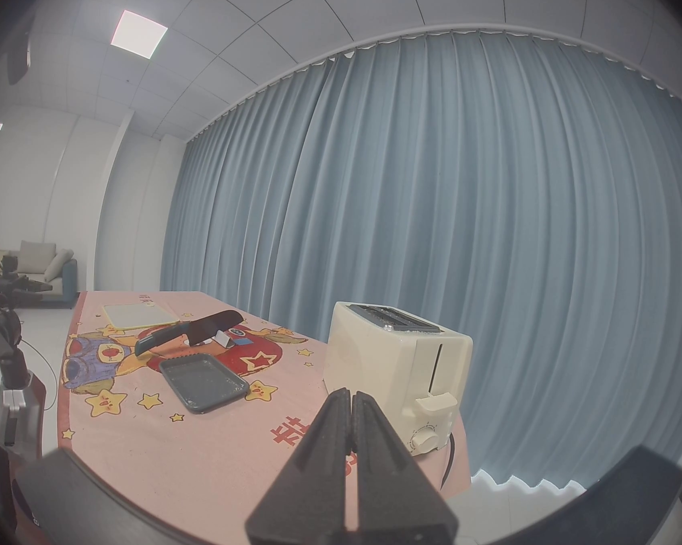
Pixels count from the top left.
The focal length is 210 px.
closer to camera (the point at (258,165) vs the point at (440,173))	The point at (440,173).
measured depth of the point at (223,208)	1.9m.
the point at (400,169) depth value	1.0m.
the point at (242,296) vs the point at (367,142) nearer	The point at (367,142).
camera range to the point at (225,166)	2.0m.
